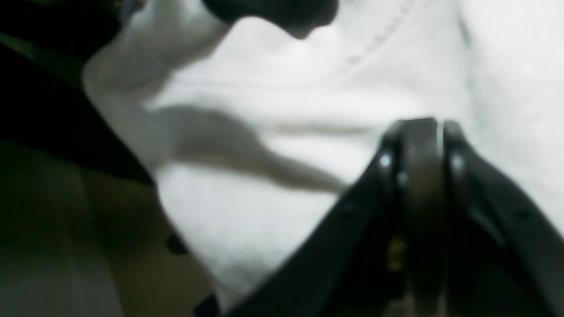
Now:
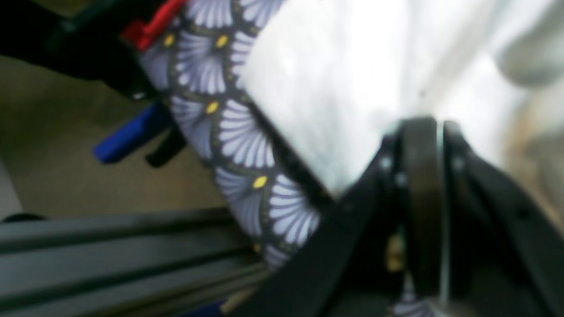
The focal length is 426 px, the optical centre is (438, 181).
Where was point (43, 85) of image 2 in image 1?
[148, 199]
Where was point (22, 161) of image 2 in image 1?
[125, 267]
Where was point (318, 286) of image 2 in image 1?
on the gripper
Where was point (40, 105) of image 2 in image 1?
[144, 217]
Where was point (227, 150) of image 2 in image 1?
out of view
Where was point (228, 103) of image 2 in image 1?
hidden
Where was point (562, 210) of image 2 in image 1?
out of view
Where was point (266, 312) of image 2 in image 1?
on the gripper
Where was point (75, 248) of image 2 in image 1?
out of view
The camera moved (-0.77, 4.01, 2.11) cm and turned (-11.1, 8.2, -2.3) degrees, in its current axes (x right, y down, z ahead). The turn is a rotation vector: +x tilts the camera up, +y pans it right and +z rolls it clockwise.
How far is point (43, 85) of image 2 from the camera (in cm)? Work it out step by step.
In image 1: (148, 199)
Lens distortion: too large to triangulate
Depth by eye: about 120.7 cm
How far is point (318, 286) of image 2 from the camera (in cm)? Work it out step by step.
In image 1: it moves with the camera, so can't triangulate
Depth by eye: about 6.6 cm
